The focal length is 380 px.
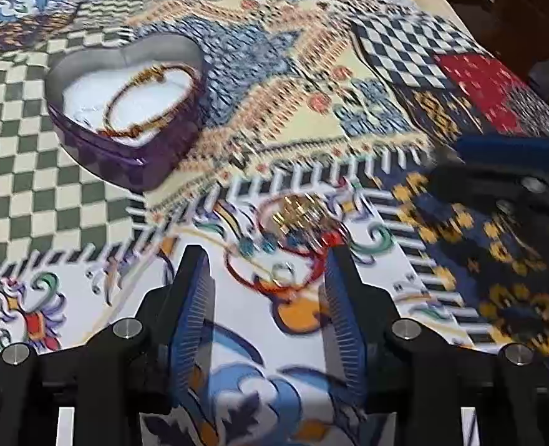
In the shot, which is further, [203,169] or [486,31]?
[486,31]

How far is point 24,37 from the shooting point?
0.854 feet

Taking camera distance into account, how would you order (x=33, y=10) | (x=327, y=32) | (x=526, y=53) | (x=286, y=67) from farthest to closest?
1. (x=526, y=53)
2. (x=33, y=10)
3. (x=327, y=32)
4. (x=286, y=67)

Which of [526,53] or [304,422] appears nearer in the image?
[304,422]

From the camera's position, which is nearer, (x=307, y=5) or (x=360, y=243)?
(x=360, y=243)

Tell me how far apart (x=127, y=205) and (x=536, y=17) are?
207.2cm

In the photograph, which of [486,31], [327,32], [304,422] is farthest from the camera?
[486,31]

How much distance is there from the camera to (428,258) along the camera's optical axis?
0.158 m

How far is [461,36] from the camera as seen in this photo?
33.9 cm

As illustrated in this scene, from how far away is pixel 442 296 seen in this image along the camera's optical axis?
0.144 meters

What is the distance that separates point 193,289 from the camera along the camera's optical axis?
10.2 cm

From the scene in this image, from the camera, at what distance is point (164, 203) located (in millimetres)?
187

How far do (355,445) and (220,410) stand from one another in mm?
44

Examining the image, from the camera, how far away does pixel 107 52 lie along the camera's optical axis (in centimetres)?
21.1

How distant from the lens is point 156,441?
10.6 cm

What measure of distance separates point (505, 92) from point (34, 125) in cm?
39.0

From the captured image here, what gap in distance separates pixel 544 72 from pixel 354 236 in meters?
1.665

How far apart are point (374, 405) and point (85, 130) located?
0.173 m

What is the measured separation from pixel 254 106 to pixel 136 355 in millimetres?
160

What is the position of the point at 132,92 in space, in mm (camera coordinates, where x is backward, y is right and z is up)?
(-204, -83, 74)

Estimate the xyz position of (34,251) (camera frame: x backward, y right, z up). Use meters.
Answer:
(-0.167, -0.121, -0.019)

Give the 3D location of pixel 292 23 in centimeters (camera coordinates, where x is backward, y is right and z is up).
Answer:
(-26.6, 1.5, 15.2)

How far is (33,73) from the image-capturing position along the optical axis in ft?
0.706
